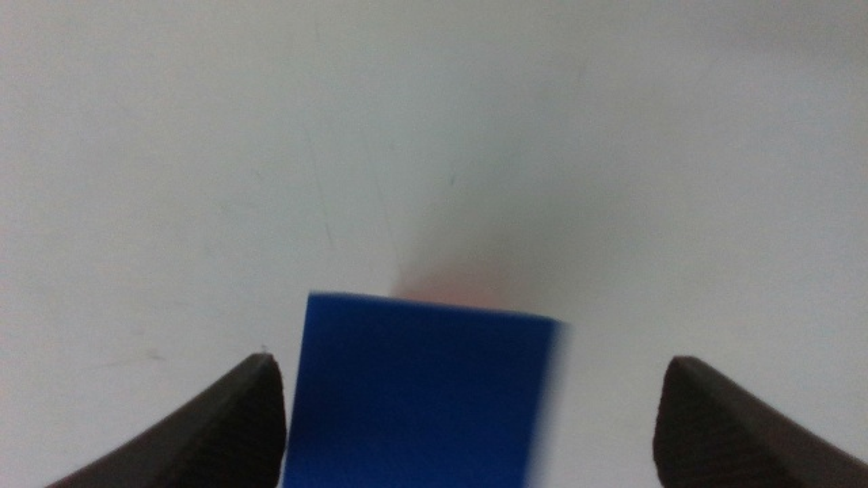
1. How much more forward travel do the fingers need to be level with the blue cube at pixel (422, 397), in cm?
Something like 1.5 cm.
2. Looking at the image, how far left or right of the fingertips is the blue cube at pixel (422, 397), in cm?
Should be 0.8 cm to the left.
